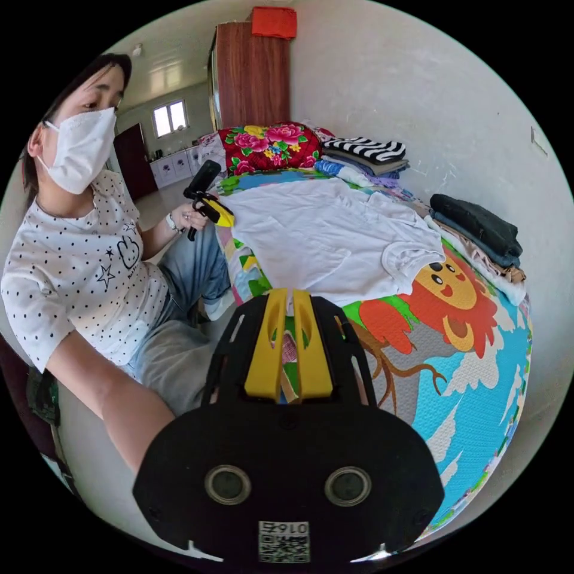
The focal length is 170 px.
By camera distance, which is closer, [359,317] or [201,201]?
[359,317]

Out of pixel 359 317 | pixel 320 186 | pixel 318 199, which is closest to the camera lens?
pixel 359 317

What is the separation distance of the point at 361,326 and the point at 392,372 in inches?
3.87

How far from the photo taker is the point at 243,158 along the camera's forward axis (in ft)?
3.208

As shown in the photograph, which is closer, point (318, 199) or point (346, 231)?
point (346, 231)

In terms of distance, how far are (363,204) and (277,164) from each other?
0.883 m

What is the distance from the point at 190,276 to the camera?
74.8 cm

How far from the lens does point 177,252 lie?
711 millimetres

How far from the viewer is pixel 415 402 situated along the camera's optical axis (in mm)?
191

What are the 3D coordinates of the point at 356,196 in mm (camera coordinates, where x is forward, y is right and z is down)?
(734, 334, -481)

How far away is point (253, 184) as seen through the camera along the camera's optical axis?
34.97 inches

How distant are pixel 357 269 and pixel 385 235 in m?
0.229

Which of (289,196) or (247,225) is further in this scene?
(289,196)

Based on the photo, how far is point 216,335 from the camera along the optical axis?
1.093 meters

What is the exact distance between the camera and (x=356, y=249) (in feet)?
1.441

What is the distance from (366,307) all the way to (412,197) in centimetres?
119.4

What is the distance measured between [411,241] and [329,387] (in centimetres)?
60.3

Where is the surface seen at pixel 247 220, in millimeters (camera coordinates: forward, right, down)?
(560, -153, -255)

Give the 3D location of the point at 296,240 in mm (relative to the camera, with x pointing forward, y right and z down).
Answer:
(468, 20, -148)

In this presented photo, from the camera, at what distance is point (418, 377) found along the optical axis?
21.6 centimetres

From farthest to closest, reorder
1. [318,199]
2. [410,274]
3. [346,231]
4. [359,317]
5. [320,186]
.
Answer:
[320,186] → [318,199] → [346,231] → [410,274] → [359,317]

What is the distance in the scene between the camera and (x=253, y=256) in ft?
1.424

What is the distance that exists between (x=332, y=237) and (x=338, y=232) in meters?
0.036
